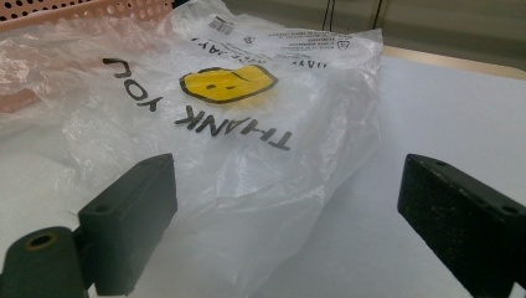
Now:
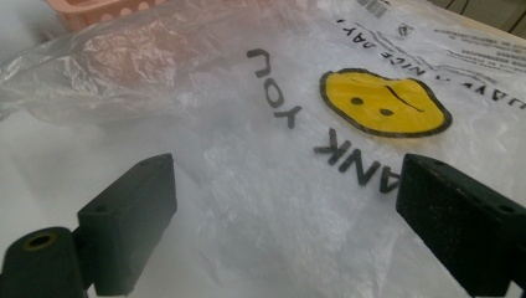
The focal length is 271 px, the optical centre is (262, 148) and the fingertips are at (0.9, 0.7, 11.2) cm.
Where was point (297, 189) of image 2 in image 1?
[160, 150]
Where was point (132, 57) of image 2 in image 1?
out of view
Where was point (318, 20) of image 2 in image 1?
[178, 42]
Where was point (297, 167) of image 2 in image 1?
[159, 135]
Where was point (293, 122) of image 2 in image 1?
[155, 107]
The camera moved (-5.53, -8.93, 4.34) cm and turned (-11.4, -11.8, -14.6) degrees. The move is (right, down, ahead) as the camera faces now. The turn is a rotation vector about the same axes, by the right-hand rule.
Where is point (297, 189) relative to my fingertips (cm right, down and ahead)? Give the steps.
Same point in image 1: (160, 150)
Lens distortion: small
Without the rotation = (160, 150) rotated by (11.4, 11.8, 14.6) degrees = (227, 79)
Parallax in y = 79 - 189 = -110 px
Pixels from centre = 79 - 148 = -69 px
Depth = (focal length * move down - pixels from centre * move ahead) / parallax = (271 * (-8.93) - (-69) * 4.34) / (-110) = (-2420.03 - (-299.46)) / (-110) = -2120.57 / (-110) = 19.3 cm
Right of the camera = (x - centre x) * depth / focal length = (297 - 262) * 19.3 / 271 = 2.5 cm
Down from the camera = (y - centre y) * depth / focal length = (189 - 148) * 19.3 / 271 = 2.9 cm
Offset = (right, down, depth) - fingertips = (2.5, 2.9, 19.3) - (0.9, 0.7, 11.2) = (1.6, 2.2, 8.1) cm
Is that point where the fingertips would close? no
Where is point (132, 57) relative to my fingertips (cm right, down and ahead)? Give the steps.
Same point in image 1: out of view, so can't triangulate
Depth by eye ≈ 24.1 cm
Right of the camera ≈ -11.7 cm
Down from the camera ≈ -8.2 cm
Offset = (right, down, depth) - fingertips = (-11.7, -8.2, 24.1) - (0.9, 0.7, 11.2) = (-12.6, -8.9, 12.9) cm
Is that point where the fingertips would close? no
